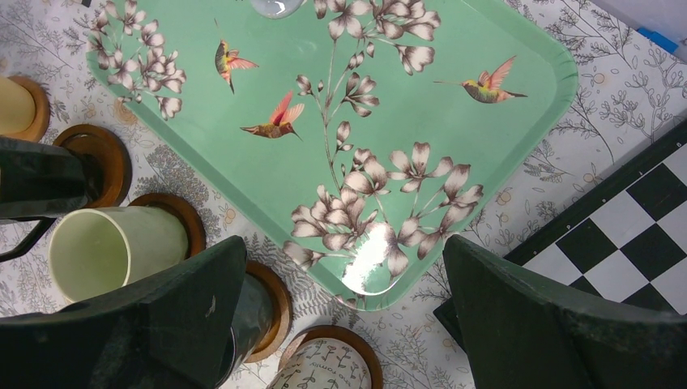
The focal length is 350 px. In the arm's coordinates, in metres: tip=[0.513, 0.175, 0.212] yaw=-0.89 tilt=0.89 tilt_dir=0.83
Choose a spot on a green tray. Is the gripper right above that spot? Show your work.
Green tray: pixel (359, 192)
Spot straight below the gripper: (385, 217)
Offset right in the image ≈ -0.026 m
Offset up in the image ≈ 0.025 m
Image right, in the arm's axes = (cos(yaw), sin(yaw)) = (cos(-0.89), sin(-0.89)) = (0.629, -0.777)
Image up, in the arm's axes = (-sin(yaw), cos(yaw)) = (0.777, 0.629)
Move = offset right * image right + offset up * image up = -0.026 * (0.629, -0.777) + 0.025 * (0.777, 0.629) = (0.003, 0.036) m
New position = tip + move = (0.513, 0.175) + (0.003, 0.036) = (0.516, 0.211) m
Distance to move = sqrt(0.003^2 + 0.036^2) = 0.036 m
Lined up (within 0.02 m)? 0.036 >= 0.02, so no
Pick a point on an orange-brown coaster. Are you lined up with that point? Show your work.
Orange-brown coaster: pixel (170, 203)
Spot straight below the gripper: (385, 217)
Offset right in the image ≈ -0.238 m
Offset up in the image ≈ 0.015 m
Image right, in the arm's axes = (cos(yaw), sin(yaw)) = (cos(-0.89), sin(-0.89)) = (0.629, -0.777)
Image up, in the arm's axes = (-sin(yaw), cos(yaw)) = (0.777, 0.629)
Move = offset right * image right + offset up * image up = -0.238 * (0.629, -0.777) + 0.015 * (0.777, 0.629) = (-0.138, 0.194) m
New position = tip + move = (0.513, 0.175) + (-0.138, 0.194) = (0.375, 0.369) m
Distance to move = sqrt((-0.138)^2 + 0.194^2) = 0.238 m
Lined up (within 0.02 m)? 0.238 >= 0.02, so no
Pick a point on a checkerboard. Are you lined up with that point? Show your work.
Checkerboard: pixel (609, 249)
Spot straight below the gripper: (385, 217)
Offset right in the image ≈ 0.191 m
Offset up in the image ≈ -0.025 m
Image right, in the arm's axes = (cos(yaw), sin(yaw)) = (cos(-0.89), sin(-0.89)) = (0.629, -0.777)
Image up, in the arm's axes = (-sin(yaw), cos(yaw)) = (0.777, 0.629)
Move = offset right * image right + offset up * image up = 0.191 * (0.629, -0.777) + (-0.025) * (0.777, 0.629) = (0.101, -0.164) m
New position = tip + move = (0.513, 0.175) + (0.101, -0.164) = (0.614, 0.011) m
Distance to move = sqrt(0.101^2 + (-0.164)^2) = 0.193 m
Lined up (within 0.02 m)? 0.193 >= 0.02, so no
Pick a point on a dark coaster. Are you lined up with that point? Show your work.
Dark coaster: pixel (87, 139)
Spot straight below the gripper: (385, 217)
Offset right in the image ≈ -0.346 m
Offset up in the image ≈ 0.090 m
Image right, in the arm's axes = (cos(yaw), sin(yaw)) = (cos(-0.89), sin(-0.89)) = (0.629, -0.777)
Image up, in the arm's axes = (-sin(yaw), cos(yaw)) = (0.777, 0.629)
Move = offset right * image right + offset up * image up = -0.346 * (0.629, -0.777) + 0.090 * (0.777, 0.629) = (-0.148, 0.325) m
New position = tip + move = (0.513, 0.175) + (-0.148, 0.325) = (0.365, 0.500) m
Distance to move = sqrt((-0.148)^2 + 0.325^2) = 0.357 m
Lined up (within 0.02 m)? 0.357 >= 0.02, so no
